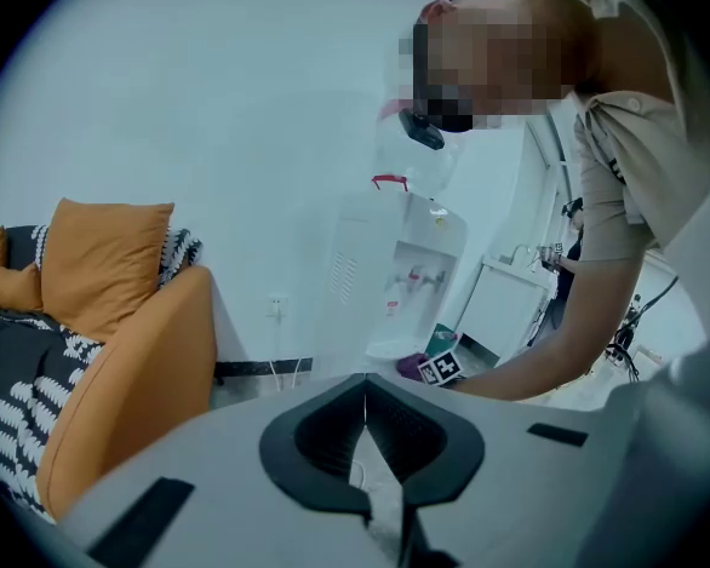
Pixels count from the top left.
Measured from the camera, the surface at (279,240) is 577 millimetres away.
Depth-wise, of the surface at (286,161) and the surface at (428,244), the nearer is the surface at (428,244).
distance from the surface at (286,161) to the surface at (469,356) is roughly 1625 millimetres
